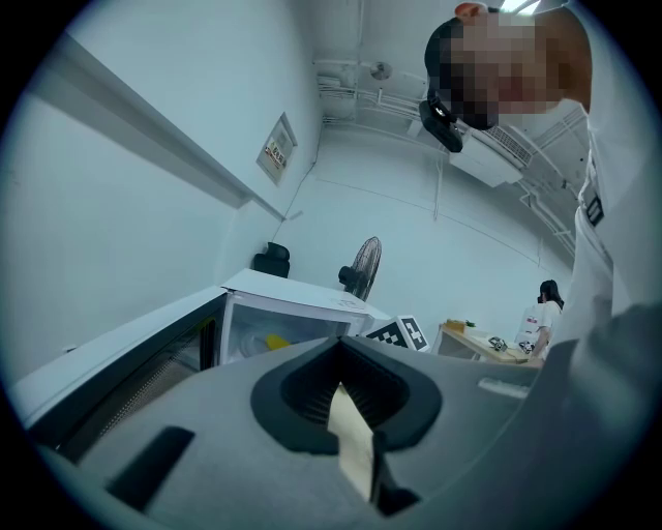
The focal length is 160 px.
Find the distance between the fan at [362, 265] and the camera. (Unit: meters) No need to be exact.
1.3

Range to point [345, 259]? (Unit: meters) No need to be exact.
1.8

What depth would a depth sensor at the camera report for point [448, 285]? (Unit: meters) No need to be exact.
1.7

